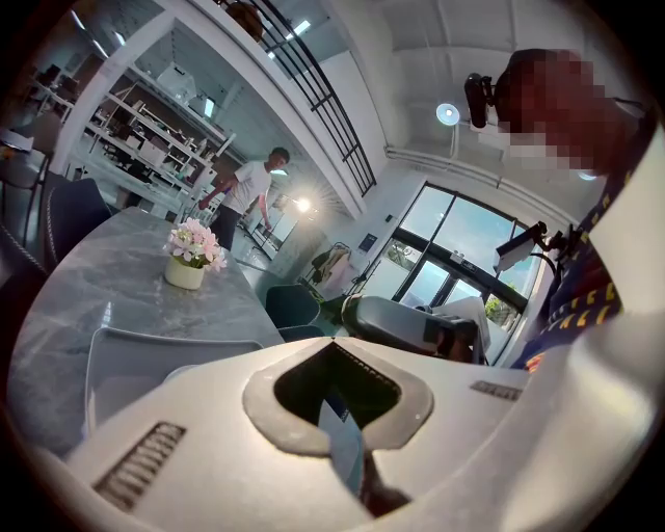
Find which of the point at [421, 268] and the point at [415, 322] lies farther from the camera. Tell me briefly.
The point at [421, 268] is farther.
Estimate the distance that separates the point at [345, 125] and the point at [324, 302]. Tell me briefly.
That's roughly 3.96 meters.
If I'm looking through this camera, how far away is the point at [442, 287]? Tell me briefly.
Estimated at 3.01 meters.
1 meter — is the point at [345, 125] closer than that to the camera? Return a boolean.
false
